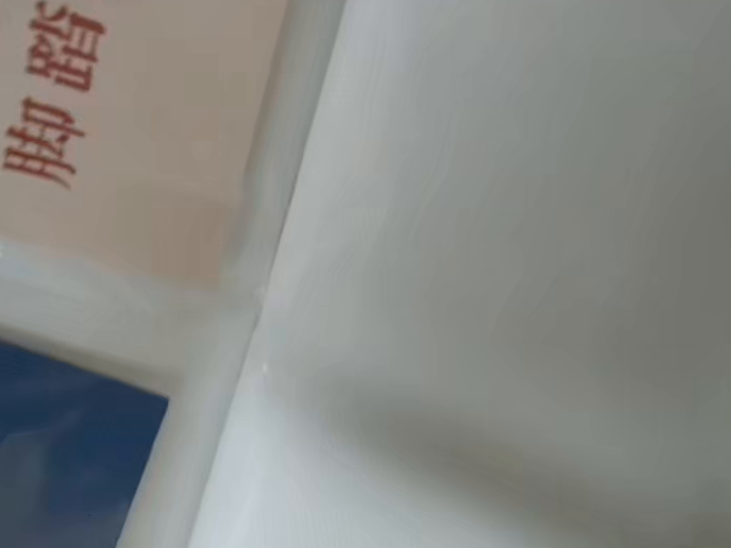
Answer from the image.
Please tell me the depth of the spot at <21, 96> as seen from the camera. Answer: ~12.3 centimetres
Tell me the distance from the viewpoint to the spot at <683, 522>. Answer: ~13.6 centimetres
does the spot at <533, 99> exceed 6 centimetres in distance from the camera
Yes or no? Answer: Yes
Tell me how far it is between the spot at <608, 220> and the spot at <683, 522>. Answer: ~5.0 centimetres
What's the range from the camera to the spot at <414, 316>? Answer: ~14.8 centimetres
If I'm looking through this camera, how far away is the spot at <608, 220>? Answer: ~13.9 centimetres
distance from the spot at <533, 99> to the spot at <730, 496>? Answer: ~7.2 centimetres
Estimate the true distance between the spot at <414, 316> and the spot at <380, 485>. Answer: ~3.4 centimetres
